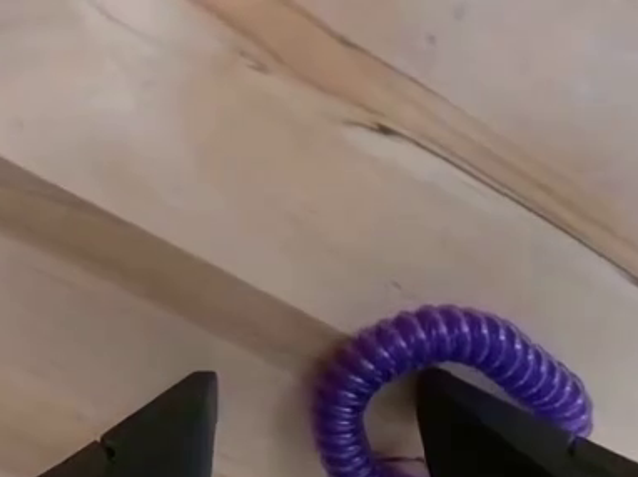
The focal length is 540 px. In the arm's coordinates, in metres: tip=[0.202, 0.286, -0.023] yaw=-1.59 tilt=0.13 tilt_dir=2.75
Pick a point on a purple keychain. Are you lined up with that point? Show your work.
Purple keychain: at (344, 407)
Spot straight below the gripper: (321, 391)
Offset right in the image ≈ 0.003 m
Offset up in the image ≈ 0.008 m (measured parallel to the ground, though from here the point appears below the landing spot)
Image right, in the arm's axes = (cos(yaw), sin(yaw)) = (cos(-1.59), sin(-1.59)) = (-0.019, -1.000)
Image up, in the arm's axes = (-sin(yaw), cos(yaw)) = (1.000, -0.019)
Move = offset right × image right + offset up × image up = 0.003 × (-0.019, -1.000) + 0.008 × (1.000, -0.019) = (0.008, -0.003) m
New position = tip + move = (0.202, 0.286) + (0.008, -0.003) = (0.210, 0.283) m
Distance to move = √(0.008² + (-0.003)²) = 0.009 m
Lined up (within 0.02 m)? 0.009 < 0.02, so yes
